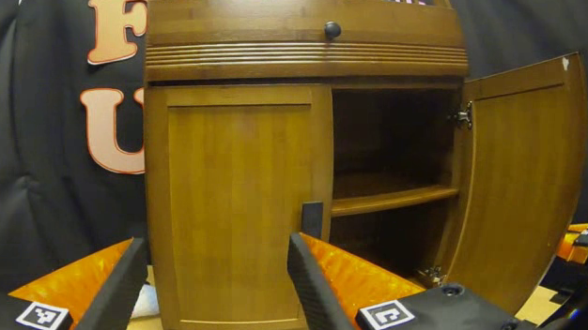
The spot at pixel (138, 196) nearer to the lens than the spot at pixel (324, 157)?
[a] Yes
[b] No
[b]
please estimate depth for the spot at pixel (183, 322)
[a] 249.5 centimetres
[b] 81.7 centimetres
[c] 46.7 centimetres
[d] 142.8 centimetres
[c]
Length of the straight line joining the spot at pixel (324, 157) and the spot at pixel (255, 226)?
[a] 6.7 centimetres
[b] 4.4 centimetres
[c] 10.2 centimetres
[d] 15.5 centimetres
[d]
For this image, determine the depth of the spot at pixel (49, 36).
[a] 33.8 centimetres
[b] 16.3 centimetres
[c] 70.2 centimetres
[c]
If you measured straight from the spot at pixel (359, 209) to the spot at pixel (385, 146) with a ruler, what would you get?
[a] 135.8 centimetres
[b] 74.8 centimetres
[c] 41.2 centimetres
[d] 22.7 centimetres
[c]
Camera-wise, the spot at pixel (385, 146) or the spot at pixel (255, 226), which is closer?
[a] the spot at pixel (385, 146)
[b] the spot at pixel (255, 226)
[b]
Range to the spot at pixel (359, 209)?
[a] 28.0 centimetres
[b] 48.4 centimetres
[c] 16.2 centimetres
[b]
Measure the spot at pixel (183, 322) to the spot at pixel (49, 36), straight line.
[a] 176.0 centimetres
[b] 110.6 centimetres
[b]
